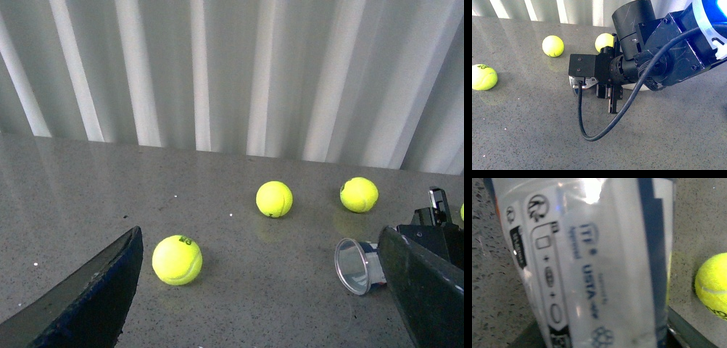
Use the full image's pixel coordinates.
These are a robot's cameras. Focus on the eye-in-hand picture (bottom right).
Could you estimate how far the tennis can located at (590, 242) is from the camera (centimeters)?
Answer:
5.3
In tool terms, how much left/right and up/down until the tool tip points at the tennis can located at (590, 242) (centimeters)?
Answer:
0.6 to the left; 4.5 up
